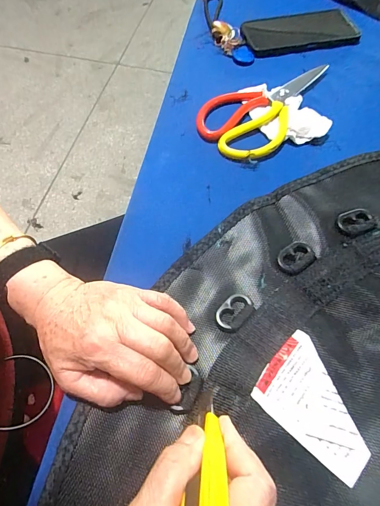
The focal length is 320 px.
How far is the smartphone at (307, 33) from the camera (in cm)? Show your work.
Edges: (243, 40), (354, 25)
Actual size across the view ~ 17.2 cm
Size in the image = sqrt((354 - 243)**2 + (40 - 25)**2) = 112 px
Depth = focal length * actual size / size in the image = 320 * 17.2 / 112 = 49.1 cm
